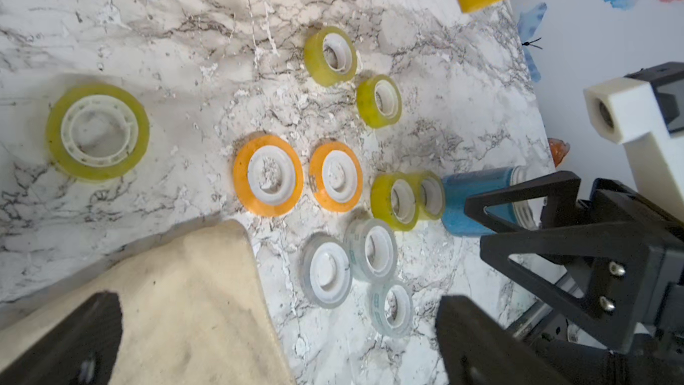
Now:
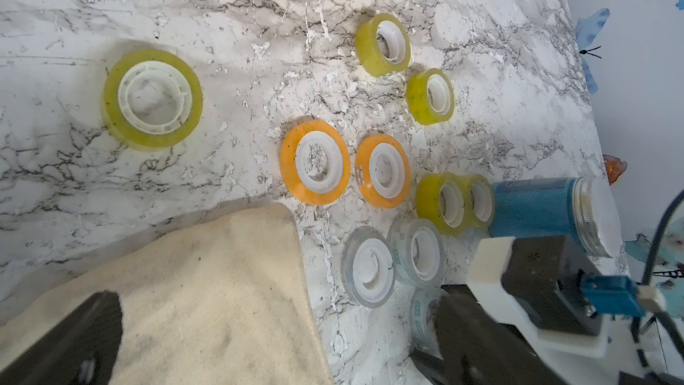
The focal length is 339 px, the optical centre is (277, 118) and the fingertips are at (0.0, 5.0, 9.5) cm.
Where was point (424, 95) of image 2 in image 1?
[372, 101]
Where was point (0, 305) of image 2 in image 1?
out of view
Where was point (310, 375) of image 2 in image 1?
[271, 380]
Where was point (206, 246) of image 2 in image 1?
[161, 269]
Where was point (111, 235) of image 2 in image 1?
[63, 269]
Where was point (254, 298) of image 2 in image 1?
[212, 314]
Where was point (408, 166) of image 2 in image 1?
[361, 169]
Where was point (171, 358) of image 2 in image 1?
[130, 382]
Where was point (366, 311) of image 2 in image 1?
[326, 312]
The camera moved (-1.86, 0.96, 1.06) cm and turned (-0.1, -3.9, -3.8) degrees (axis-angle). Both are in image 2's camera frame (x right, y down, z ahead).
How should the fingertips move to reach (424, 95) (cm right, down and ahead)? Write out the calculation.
Same point in image 1: (372, 101)
Lens distortion: small
Without the rotation = (372, 101) rotated by (0.1, 3.9, 3.8) degrees = (398, 107)
Disparity in x = 398 - 424 = -26 px
Pixels from centre = 398 - 277 = 121 px
Depth = (focal length * move right - pixels from centre * move ahead) / disparity = (339 * (-1.86) - 121 * 1.06) / (-26) = (-630.54 - 128.26) / (-26) = -758.8 / (-26) = 29.2 cm
Right of the camera ≈ 12.6 cm
Down from the camera ≈ -1.8 cm
From the fingertips = (right, down, depth) - fingertips = (12.6, -1.8, 29.2) - (0.0, 5.0, 9.5) = (12.6, -6.8, 19.7) cm
Is that point where the fingertips would close? no
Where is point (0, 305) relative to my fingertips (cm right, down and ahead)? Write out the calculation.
Same point in image 1: out of view, so can't triangulate
Estimated depth ≈ 14.0 cm
Right of the camera ≈ -11.5 cm
Down from the camera ≈ 7.2 cm
From the fingertips = (right, down, depth) - fingertips = (-11.5, 7.2, 14.0) - (0.0, 5.0, 9.5) = (-11.5, 2.2, 4.5) cm
Is that point where the fingertips would close? no
